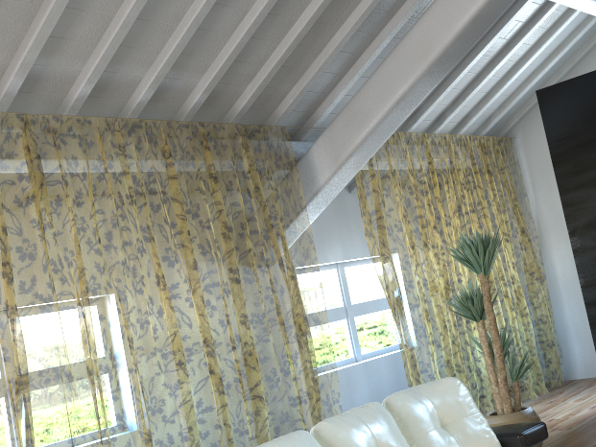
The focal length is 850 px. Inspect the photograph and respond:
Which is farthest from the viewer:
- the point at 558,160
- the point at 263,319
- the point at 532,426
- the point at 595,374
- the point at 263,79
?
the point at 263,319

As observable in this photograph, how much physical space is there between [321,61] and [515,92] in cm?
300

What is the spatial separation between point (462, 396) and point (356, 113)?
2.75 metres

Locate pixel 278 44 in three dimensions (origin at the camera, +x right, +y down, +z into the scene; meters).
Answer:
(-0.12, -1.17, 5.59)

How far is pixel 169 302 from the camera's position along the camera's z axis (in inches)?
558

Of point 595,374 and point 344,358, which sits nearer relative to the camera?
point 344,358

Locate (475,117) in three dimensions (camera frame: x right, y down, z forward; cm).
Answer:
(170, -102, 804)

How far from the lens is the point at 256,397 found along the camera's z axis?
1360cm

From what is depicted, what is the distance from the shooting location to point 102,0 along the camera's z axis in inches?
177

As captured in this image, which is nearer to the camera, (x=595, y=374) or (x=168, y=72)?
(x=168, y=72)

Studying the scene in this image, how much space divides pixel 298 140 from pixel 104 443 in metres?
4.30

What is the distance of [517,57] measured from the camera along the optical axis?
24.8 feet

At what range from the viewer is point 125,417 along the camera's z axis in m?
9.19

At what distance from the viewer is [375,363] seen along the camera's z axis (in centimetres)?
775

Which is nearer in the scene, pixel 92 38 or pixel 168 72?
pixel 92 38

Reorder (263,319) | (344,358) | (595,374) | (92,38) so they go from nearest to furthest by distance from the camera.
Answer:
(92,38) → (344,358) → (595,374) → (263,319)

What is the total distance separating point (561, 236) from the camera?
8.48 m

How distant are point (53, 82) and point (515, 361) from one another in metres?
11.3

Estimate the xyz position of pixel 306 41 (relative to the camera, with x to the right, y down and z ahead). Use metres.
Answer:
(0.06, -1.22, 5.72)

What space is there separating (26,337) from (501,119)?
5587 mm

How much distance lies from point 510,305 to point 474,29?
15178 mm

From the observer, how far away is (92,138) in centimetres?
1008

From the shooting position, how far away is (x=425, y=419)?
3622 millimetres
